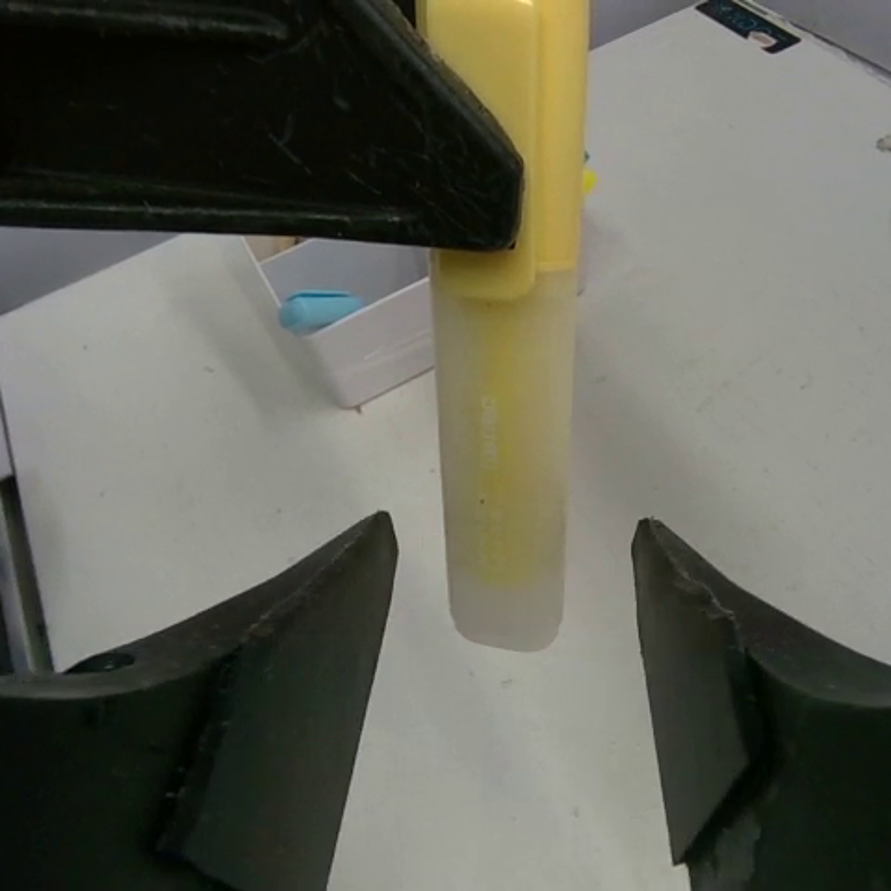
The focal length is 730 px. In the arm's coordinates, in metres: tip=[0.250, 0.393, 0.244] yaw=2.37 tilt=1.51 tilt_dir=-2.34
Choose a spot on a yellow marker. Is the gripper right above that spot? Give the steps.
Yellow marker: pixel (518, 51)
Going straight down, the gripper lands at: (511, 537)
Error right in the picture: about 0.013 m
Error up in the picture: about 0.022 m
Picture right, in the arm's axes = (cos(yaw), sin(yaw)) = (cos(2.37), sin(2.37)) = (-0.717, 0.697)
Picture up, in the arm's axes = (-sin(yaw), cos(yaw)) = (-0.697, -0.717)
Move = error right * picture right + error up * picture up = 0.013 * (-0.717, 0.697) + 0.022 * (-0.697, -0.717) = (-0.025, -0.007) m
Target = tip + move = (0.250, 0.393) + (-0.025, -0.007) = (0.225, 0.386) m
Distance to move = sqrt((-0.025)^2 + (-0.007)^2) = 0.026 m
Lined up (within 0.02 m)? 0.026 >= 0.02, so no
